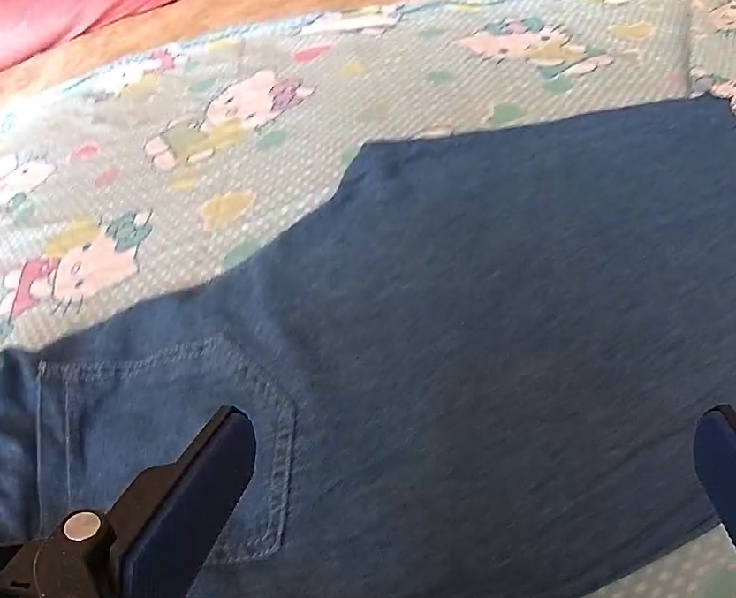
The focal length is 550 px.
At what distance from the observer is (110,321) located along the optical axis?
25.1cm

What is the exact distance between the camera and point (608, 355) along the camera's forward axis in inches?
7.76

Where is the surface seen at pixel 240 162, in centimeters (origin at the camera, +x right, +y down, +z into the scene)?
(-8.7, -8.9, 35.0)

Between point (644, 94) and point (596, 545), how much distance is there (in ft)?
1.004

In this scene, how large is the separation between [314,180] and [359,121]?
0.060 meters

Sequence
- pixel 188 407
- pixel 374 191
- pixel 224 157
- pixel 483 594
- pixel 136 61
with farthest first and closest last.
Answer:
pixel 136 61
pixel 224 157
pixel 374 191
pixel 188 407
pixel 483 594

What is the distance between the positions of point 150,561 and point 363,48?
423 millimetres

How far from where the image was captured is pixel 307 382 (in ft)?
0.721

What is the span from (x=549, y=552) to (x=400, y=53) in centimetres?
37.4

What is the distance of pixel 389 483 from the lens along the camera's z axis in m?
0.189

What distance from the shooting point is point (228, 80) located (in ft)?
1.390

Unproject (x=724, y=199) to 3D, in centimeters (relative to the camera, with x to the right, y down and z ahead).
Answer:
(18.1, -5.0, 23.2)

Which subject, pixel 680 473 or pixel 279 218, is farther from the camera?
pixel 279 218

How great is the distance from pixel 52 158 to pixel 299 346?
0.345m

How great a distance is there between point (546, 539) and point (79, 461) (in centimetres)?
18.9

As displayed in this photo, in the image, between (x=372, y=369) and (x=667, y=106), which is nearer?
(x=372, y=369)

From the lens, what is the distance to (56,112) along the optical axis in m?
0.479

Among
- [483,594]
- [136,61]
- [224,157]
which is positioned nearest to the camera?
[483,594]

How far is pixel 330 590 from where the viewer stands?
16.8cm

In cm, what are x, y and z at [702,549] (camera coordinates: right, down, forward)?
(11.6, 9.5, 15.4)

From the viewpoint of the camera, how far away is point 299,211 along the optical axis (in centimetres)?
30.5

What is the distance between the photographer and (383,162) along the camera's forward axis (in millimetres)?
285

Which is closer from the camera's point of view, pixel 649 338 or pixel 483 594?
pixel 483 594
